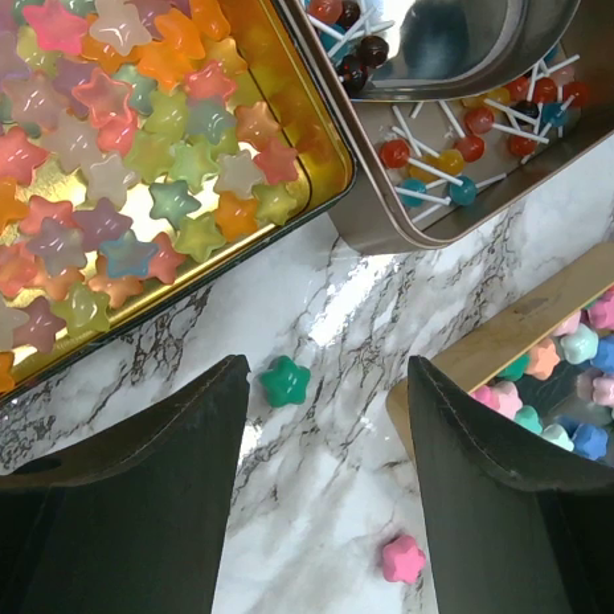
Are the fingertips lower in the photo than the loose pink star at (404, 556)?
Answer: nope
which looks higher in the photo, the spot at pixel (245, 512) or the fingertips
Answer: the fingertips
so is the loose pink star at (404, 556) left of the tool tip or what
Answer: nope
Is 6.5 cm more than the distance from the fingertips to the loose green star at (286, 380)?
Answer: nope
